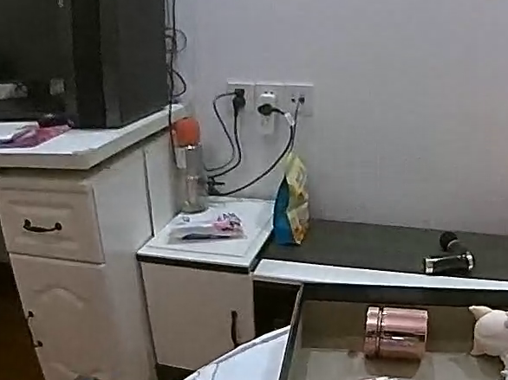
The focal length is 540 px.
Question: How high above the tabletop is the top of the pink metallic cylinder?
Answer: ~0.04 m

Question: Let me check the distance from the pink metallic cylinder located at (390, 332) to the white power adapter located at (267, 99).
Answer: ~1.14 m

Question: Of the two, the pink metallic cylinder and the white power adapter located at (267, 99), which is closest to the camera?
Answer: The pink metallic cylinder

